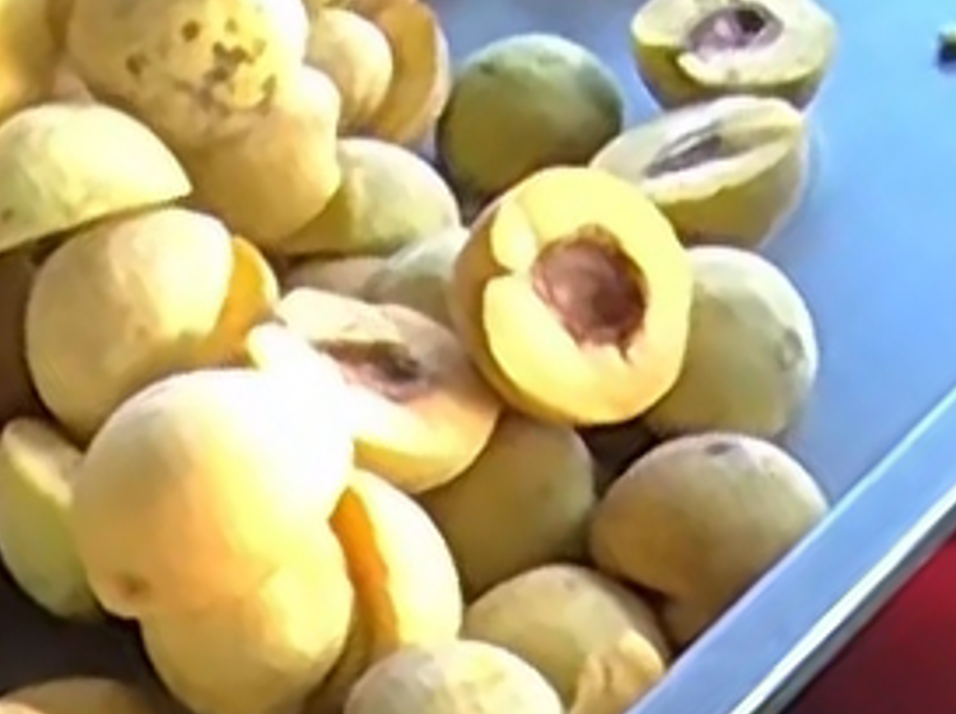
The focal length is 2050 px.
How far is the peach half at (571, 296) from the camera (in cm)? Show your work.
Endpoints: (571, 165), (573, 428)
True size: about 7.3 cm
Apparent size = sqrt((573 - 571)^2 + (428 - 165)^2) = 263 px
Distance = focal length * true size / apparent size = 2050 * 7.3 / 263 = 56.9 cm
